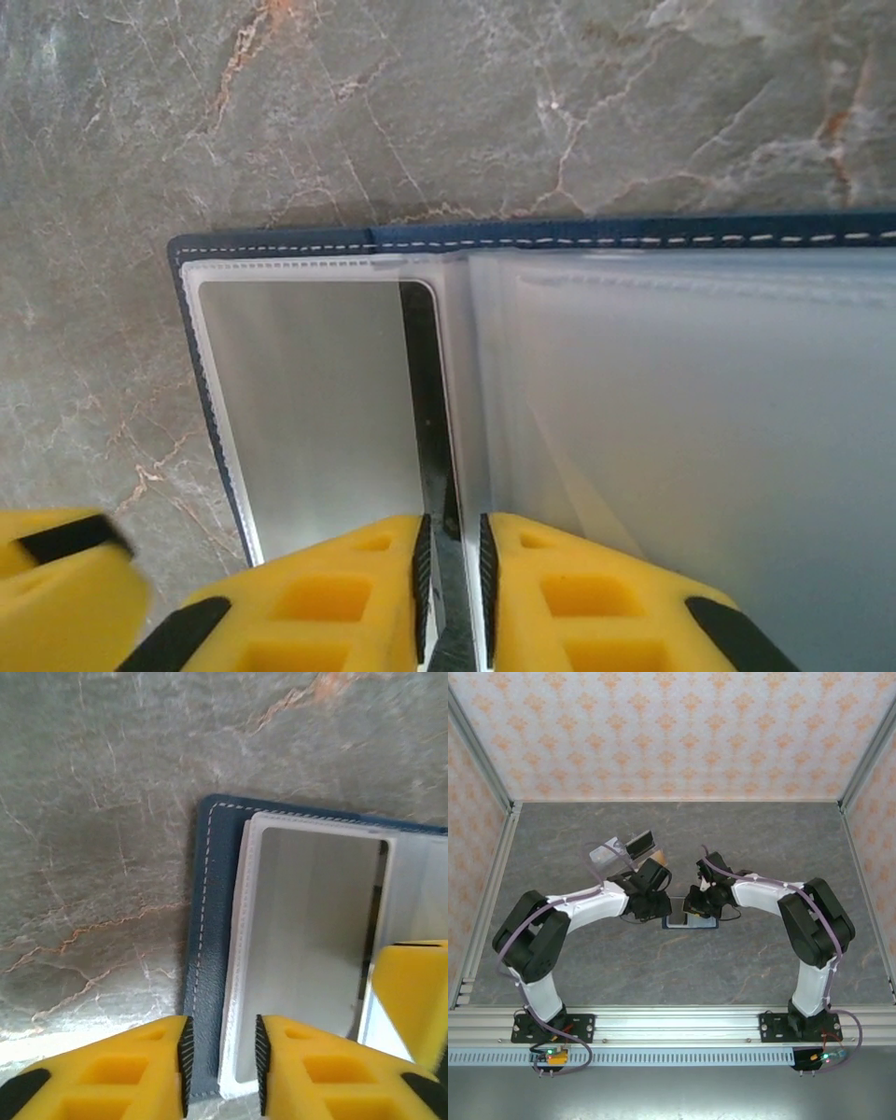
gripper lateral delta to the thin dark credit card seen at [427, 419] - 0.5 cm to the left
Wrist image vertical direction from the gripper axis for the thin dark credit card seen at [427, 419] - up
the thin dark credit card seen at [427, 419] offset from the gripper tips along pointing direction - 0.9 cm
